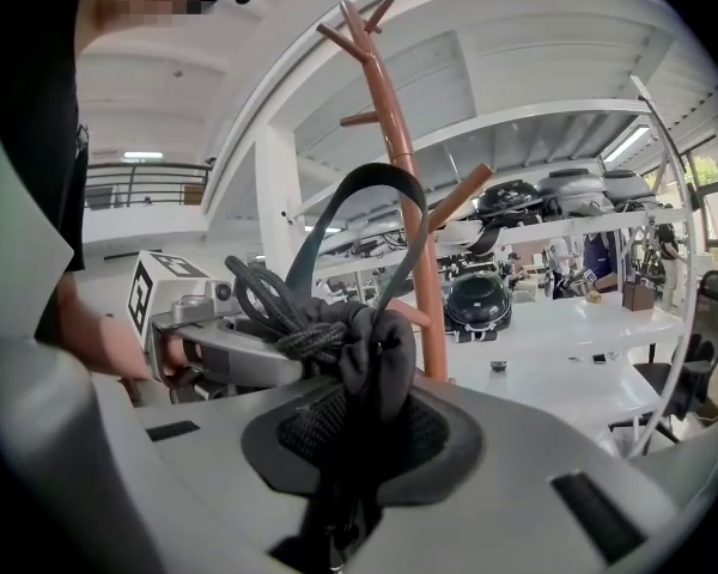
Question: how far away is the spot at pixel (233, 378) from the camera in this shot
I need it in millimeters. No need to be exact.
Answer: 104 mm

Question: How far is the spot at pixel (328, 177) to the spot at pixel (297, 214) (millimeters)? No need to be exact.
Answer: 1767 mm

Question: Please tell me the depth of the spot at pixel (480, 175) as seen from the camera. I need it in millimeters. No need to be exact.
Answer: 143 mm

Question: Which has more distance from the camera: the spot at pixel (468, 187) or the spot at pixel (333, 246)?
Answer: the spot at pixel (333, 246)

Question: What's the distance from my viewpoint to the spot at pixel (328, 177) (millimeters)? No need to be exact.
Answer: 2489 mm

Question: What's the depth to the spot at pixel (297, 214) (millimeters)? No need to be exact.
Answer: 1166 mm

